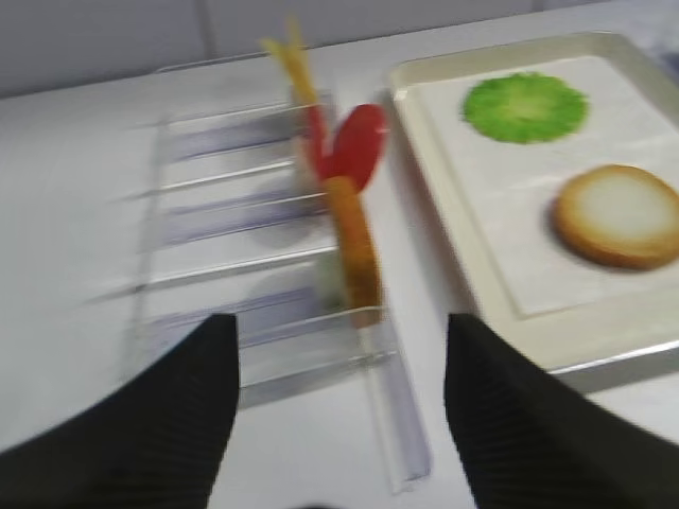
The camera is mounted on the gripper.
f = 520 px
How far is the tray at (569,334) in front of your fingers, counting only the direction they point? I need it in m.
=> 0.19 m
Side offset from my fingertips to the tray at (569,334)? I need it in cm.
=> Right: 15 cm
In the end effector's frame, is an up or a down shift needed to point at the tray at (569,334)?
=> Down
